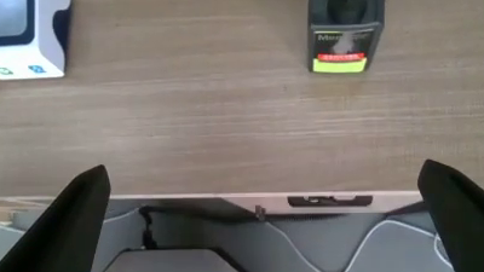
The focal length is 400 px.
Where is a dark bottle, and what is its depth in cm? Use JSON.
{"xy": [340, 35], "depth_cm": 34.0}
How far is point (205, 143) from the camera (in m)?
0.443
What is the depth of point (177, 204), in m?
1.172
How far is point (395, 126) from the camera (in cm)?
41.1
